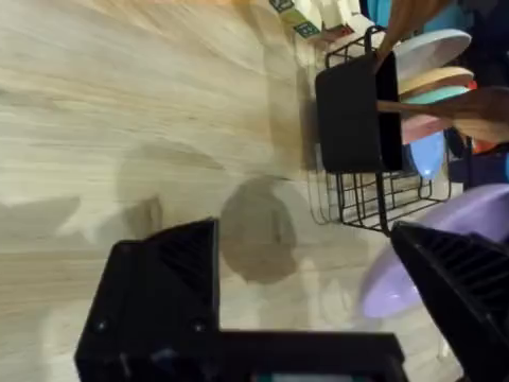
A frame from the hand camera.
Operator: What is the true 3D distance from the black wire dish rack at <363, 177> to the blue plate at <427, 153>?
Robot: 9.1 inches
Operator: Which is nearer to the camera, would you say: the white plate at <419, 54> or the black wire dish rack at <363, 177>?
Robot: the white plate
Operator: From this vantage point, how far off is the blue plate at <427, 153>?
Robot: 32.2 inches
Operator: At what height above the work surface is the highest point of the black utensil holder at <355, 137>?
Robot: 4.9 inches
